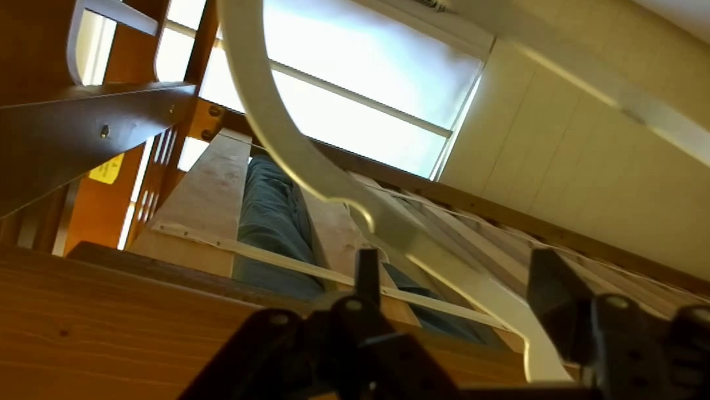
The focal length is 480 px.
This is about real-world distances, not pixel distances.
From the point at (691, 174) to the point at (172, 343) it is 1.852 meters.
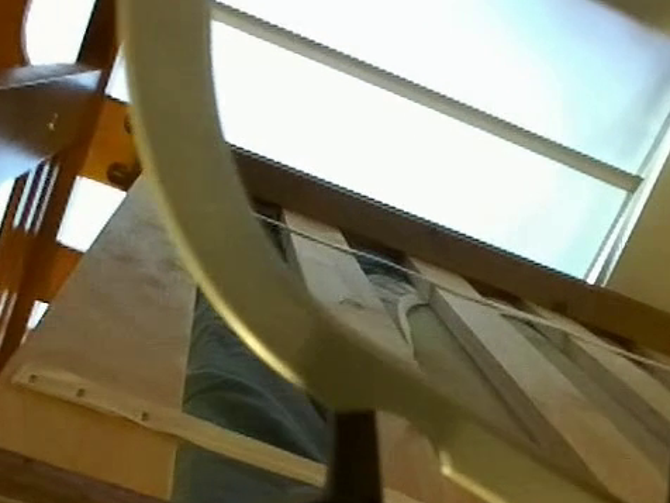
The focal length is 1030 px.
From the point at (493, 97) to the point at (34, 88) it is 0.765 meters.
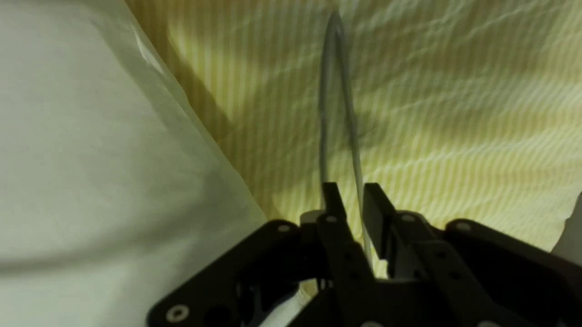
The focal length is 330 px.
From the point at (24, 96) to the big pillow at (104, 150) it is 0.030 meters.
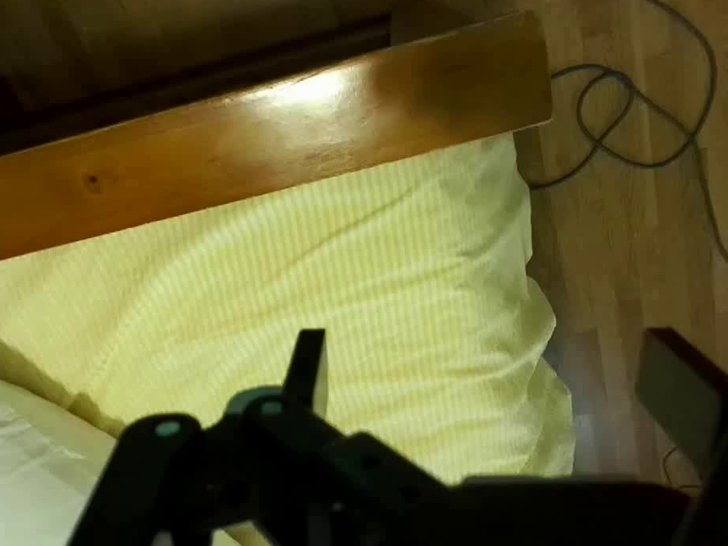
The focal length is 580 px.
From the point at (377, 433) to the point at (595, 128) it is 0.978 meters.
